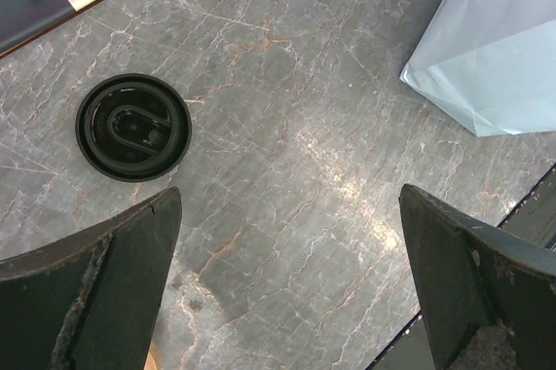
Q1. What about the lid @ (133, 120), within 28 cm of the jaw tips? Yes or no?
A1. yes

